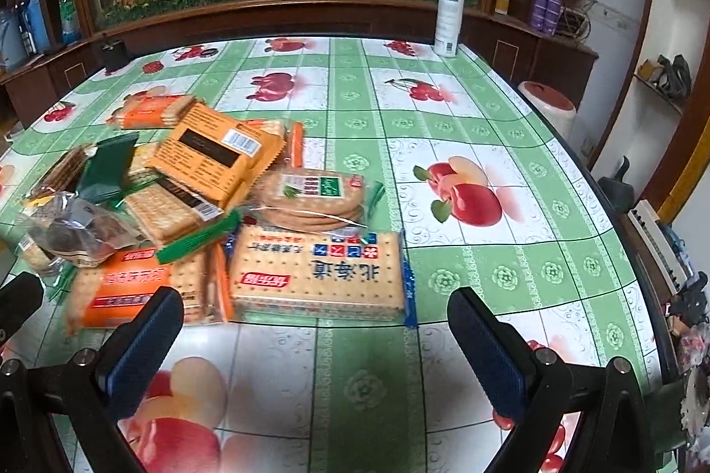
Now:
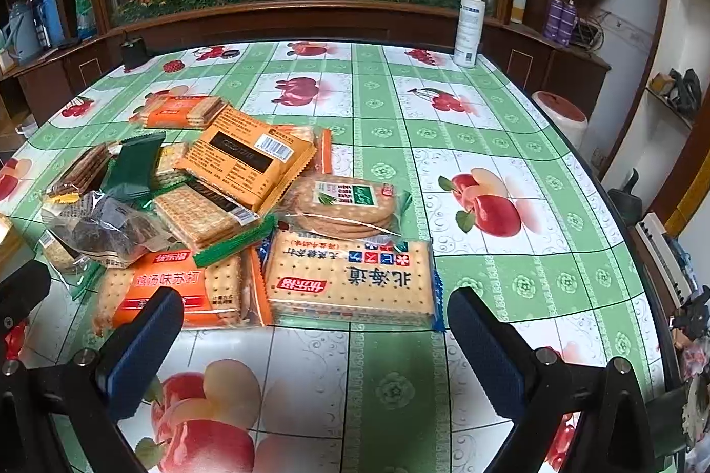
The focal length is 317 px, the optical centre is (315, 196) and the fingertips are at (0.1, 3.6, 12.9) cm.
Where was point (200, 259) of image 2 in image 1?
[163, 255]
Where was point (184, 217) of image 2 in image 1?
[150, 215]
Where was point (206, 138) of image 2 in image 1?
[175, 136]
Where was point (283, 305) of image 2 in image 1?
[247, 301]
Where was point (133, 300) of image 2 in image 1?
[101, 298]
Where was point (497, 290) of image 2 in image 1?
[475, 282]
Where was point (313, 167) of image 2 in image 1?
[282, 160]
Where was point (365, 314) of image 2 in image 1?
[331, 310]
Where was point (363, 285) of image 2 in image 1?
[328, 279]
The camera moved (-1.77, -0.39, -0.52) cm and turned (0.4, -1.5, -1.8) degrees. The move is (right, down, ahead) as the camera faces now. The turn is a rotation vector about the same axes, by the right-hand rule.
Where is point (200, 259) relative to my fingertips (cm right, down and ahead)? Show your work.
Same point in image 1: (163, 255)
Lens distortion: too large to triangulate
Estimated depth ≈ 17.0 cm
Right of the camera ≈ -6.5 cm
Down from the camera ≈ 3.6 cm
From the fingertips = (right, down, depth) − fingertips = (-6.5, 3.6, 17.0) − (0.1, 3.6, 12.9) = (-6.6, 0.0, 4.1) cm
Is that point where the fingertips would close? no
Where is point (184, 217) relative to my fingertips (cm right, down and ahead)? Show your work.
Same point in image 1: (150, 215)
Lens distortion: too large to triangulate
Estimated depth ≈ 19.6 cm
Right of the camera ≈ -8.6 cm
Down from the camera ≈ 1.4 cm
From the fingertips = (right, down, depth) − fingertips = (-8.6, 1.4, 19.6) − (0.1, 3.6, 12.9) = (-8.7, -2.2, 6.7) cm
Is that point where the fingertips would close? no
